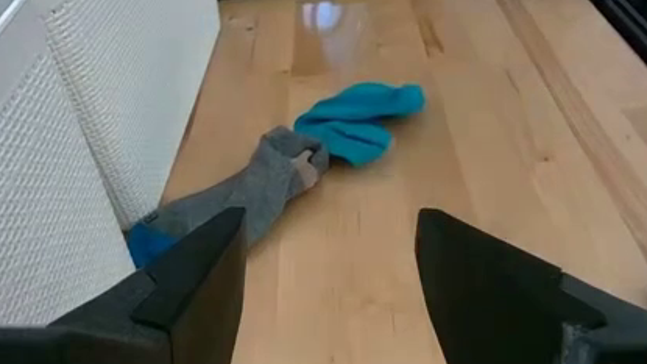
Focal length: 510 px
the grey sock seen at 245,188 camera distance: 0.410 meters.
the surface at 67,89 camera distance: 0.286 meters.
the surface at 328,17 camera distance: 0.673 meters.
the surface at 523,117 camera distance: 0.496 meters.
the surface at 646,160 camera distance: 0.445 meters.
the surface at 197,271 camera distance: 0.074 meters.
